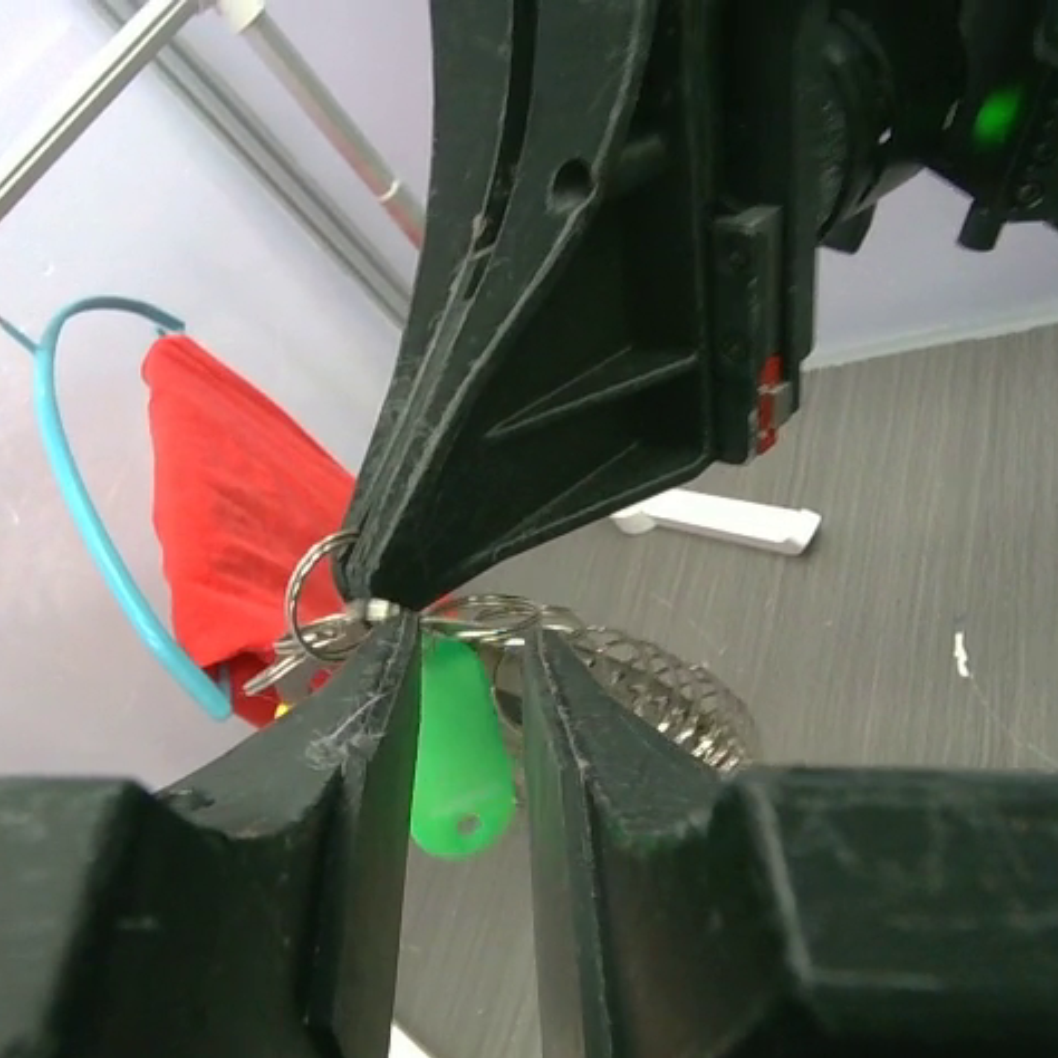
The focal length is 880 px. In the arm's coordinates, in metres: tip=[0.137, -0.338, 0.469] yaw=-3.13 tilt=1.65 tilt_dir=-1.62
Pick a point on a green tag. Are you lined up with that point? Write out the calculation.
Green tag: pixel (454, 748)
Going straight down, the gripper lands at: (479, 648)
Error right in the image ≈ -0.012 m
Error up in the image ≈ -0.012 m
Image right, in the arm's axes = (cos(yaw), sin(yaw)) = (cos(-3.13), sin(-3.13)) = (-1.000, -0.012)
Image up, in the arm's axes = (-sin(yaw), cos(yaw)) = (0.012, -1.000)
Move = error right × image right + error up × image up = -0.012 × (-1.000, -0.012) + (-0.012) × (0.012, -1.000) = (0.012, 0.012) m
Goal = tip + move = (0.137, -0.338) + (0.012, 0.012) = (0.149, -0.326) m
Distance to move = √(0.012² + 0.012²) = 0.017 m
Lined up (within 0.02 m)? 0.017 < 0.02, so yes
